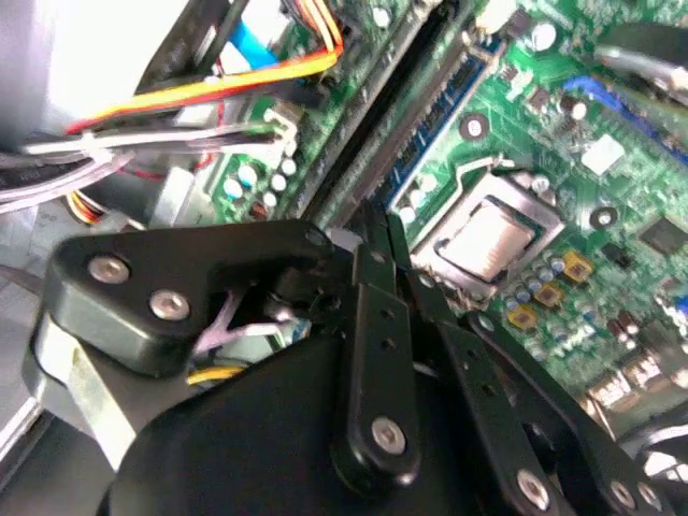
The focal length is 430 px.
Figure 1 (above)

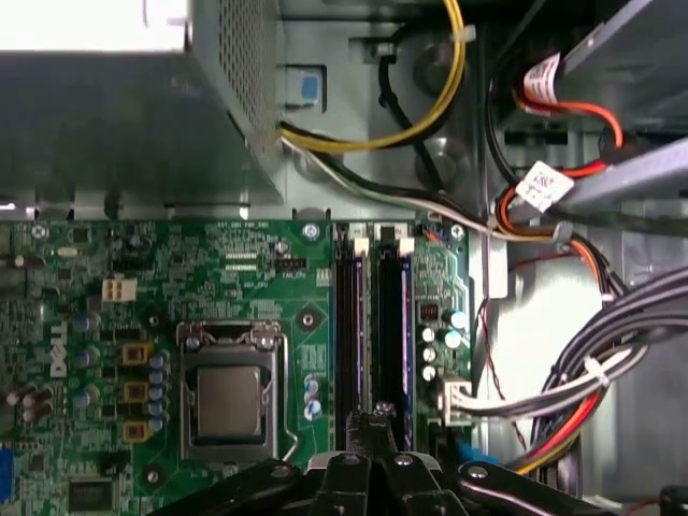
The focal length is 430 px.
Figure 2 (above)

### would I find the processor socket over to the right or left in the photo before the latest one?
right

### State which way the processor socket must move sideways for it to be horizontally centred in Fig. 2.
right

